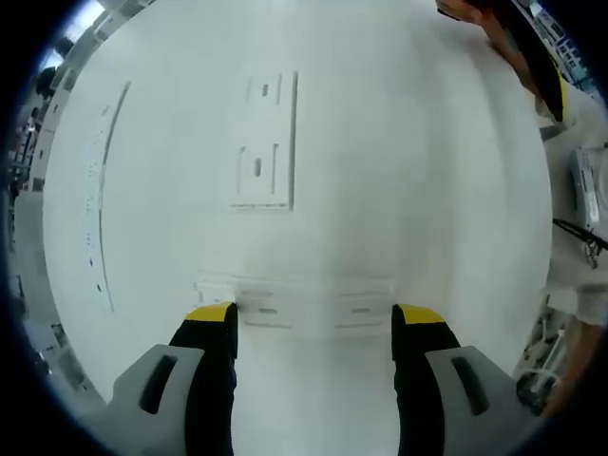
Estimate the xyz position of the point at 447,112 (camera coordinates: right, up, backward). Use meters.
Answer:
(0.118, 0.097, -0.128)

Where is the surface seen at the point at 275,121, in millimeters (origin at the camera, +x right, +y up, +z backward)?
(-27, 72, -130)

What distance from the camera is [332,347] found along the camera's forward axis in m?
0.132

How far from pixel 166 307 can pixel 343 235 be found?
166 millimetres

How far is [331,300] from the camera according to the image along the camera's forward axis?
0.432 ft

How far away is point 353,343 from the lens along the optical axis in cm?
13.2

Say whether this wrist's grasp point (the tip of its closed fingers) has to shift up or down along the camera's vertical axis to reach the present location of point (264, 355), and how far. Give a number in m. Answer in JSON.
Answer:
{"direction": "down", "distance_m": 0.056}

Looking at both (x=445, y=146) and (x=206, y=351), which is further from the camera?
(x=445, y=146)

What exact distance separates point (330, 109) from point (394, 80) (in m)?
0.068

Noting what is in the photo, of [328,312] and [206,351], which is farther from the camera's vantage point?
[328,312]

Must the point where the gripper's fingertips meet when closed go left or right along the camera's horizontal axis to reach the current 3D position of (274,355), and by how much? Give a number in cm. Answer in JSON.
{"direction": "left", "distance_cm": 2.8}

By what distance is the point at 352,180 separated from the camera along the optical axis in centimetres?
13.0

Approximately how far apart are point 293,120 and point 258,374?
0.207m

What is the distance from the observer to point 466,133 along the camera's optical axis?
0.128 meters

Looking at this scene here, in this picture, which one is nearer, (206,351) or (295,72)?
(206,351)

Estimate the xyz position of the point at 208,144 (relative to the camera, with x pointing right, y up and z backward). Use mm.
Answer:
(-80, 59, -131)

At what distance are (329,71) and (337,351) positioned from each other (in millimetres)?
222

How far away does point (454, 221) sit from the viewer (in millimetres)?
130

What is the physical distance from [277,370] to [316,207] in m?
0.137

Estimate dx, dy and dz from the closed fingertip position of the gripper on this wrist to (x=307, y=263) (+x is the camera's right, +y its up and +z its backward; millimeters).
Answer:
(-1, 24, -7)

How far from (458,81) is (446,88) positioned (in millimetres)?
30

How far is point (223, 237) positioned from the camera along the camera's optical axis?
0.132 metres

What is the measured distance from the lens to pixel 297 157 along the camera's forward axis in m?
0.131

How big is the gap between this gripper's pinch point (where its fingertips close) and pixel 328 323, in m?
0.027

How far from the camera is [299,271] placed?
132 mm
